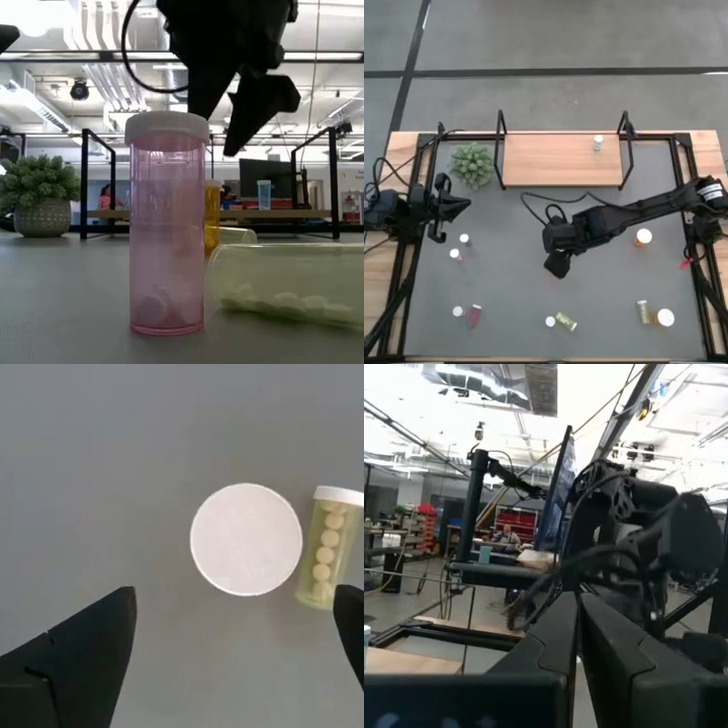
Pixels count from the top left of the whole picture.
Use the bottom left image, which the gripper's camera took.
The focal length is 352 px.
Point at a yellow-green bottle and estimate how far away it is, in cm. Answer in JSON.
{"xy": [332, 547], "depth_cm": 19.0}
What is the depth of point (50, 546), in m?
0.220
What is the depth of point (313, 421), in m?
0.195
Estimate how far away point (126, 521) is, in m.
0.212
